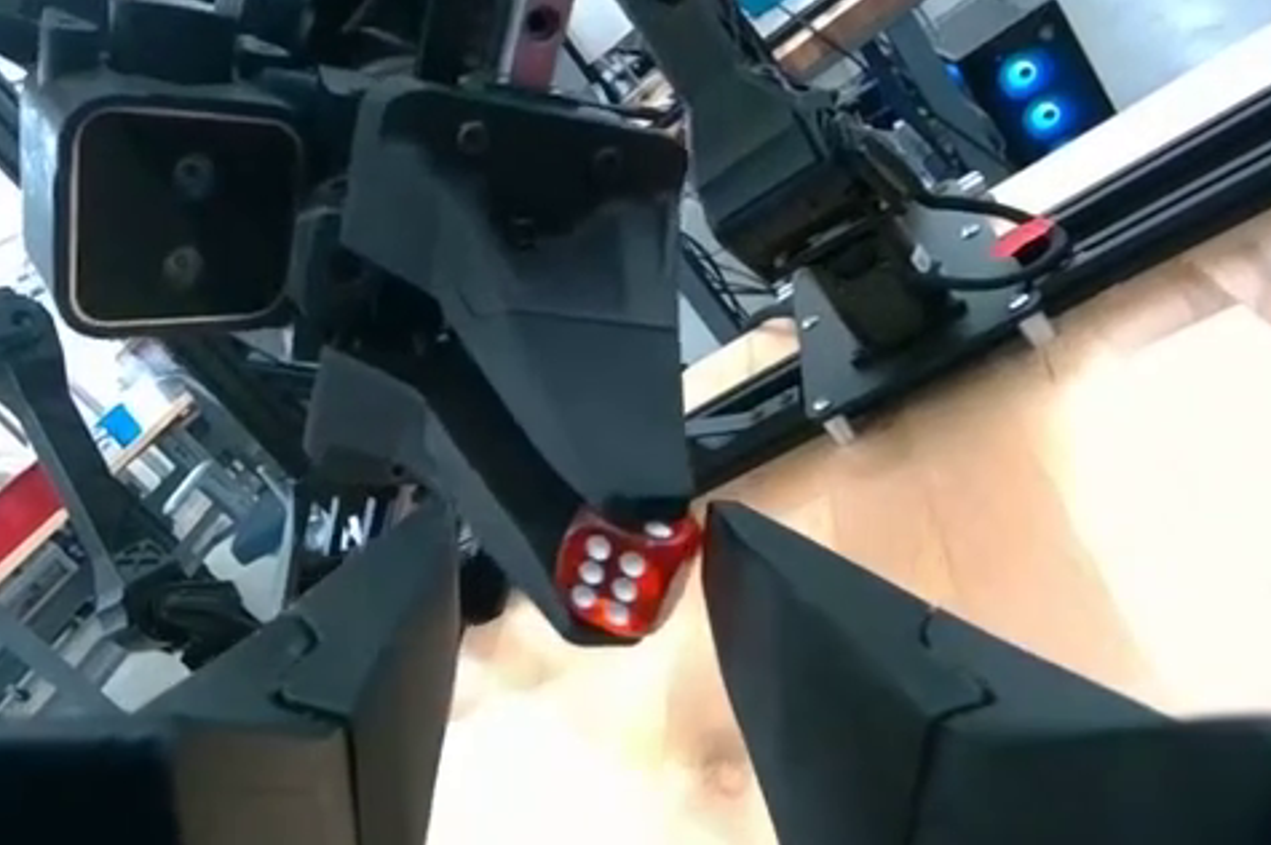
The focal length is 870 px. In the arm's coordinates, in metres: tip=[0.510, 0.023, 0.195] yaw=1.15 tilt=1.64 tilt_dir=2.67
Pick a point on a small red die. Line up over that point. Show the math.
Small red die: pixel (627, 578)
Where the gripper would land: (612, 559)
Error right in the image: about 0.000 m
Error up in the image: about 0.001 m
Image right, in the arm's axes = (cos(yaw), sin(yaw)) = (cos(1.15), sin(1.15)) = (0.408, 0.913)
Image up, in the arm's axes = (-sin(yaw), cos(yaw)) = (-0.913, 0.408)
Move = error right * image right + error up * image up = 0.000 * (0.408, 0.913) + 0.001 * (-0.913, 0.408) = (-0.001, 0.000) m
Target = tip + move = (0.510, 0.023) + (-0.001, 0.000) = (0.509, 0.023) m
Length of the move = sqrt((-0.001)^2 + 0.000^2) = 0.001 m
Lined up before moving (within 0.02 m)? 0.001 < 0.02, so yes
